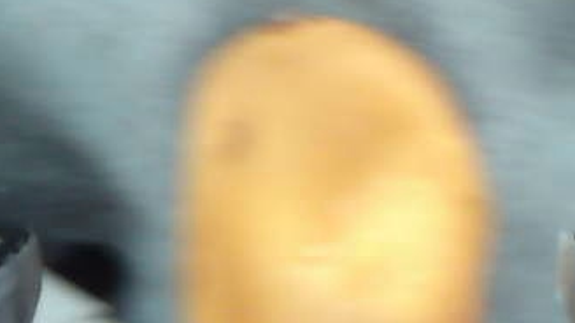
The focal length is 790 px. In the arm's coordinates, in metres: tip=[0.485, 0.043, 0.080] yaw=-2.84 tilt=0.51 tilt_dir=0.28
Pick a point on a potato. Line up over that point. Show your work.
Potato: pixel (337, 211)
Where the gripper would land: (340, 226)
Gap right in the picture ≈ -0.001 m
Gap up in the picture ≈ 0.003 m
Picture right, in the arm's axes = (cos(yaw), sin(yaw)) = (cos(-2.84), sin(-2.84)) = (-0.955, -0.297)
Picture up, in the arm's axes = (-sin(yaw), cos(yaw)) = (0.297, -0.955)
Move = gap right × picture right + gap up × picture up = -0.001 × (-0.955, -0.297) + 0.003 × (0.297, -0.955) = (0.002, -0.003) m
Target = tip + move = (0.485, 0.043) + (0.002, -0.003) = (0.487, 0.040) m
Length of the move = √(0.002² + (-0.003)²) = 0.004 m
Lined up to begin with (within 0.02 m)? 0.004 < 0.02, so yes
